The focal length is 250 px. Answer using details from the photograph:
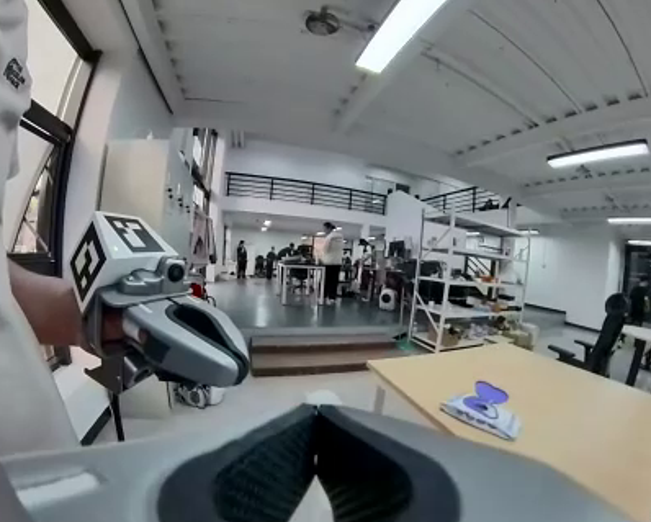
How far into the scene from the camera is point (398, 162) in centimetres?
343.0

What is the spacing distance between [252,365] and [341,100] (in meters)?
3.015

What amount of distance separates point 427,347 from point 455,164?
2.847 m

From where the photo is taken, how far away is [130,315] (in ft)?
0.544

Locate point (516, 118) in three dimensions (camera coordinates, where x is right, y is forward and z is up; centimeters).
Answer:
(217.6, 225.0, 166.9)

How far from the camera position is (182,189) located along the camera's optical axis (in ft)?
5.857

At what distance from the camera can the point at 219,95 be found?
2447mm

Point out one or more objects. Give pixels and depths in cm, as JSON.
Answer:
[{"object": "pack", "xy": [484, 411], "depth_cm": 56.1}]

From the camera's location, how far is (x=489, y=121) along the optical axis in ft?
8.105

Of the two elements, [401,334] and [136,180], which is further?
[401,334]

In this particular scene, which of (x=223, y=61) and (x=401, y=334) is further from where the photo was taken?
(x=401, y=334)

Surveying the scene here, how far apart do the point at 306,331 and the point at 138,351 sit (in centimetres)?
305.4

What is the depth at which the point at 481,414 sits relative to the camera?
549 mm

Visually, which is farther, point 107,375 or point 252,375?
point 252,375

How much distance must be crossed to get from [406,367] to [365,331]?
2.543 meters

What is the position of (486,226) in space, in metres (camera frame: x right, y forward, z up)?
(2.403, 3.336, 0.545)

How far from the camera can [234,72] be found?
2.071 metres

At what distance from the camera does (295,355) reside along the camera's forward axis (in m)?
2.567
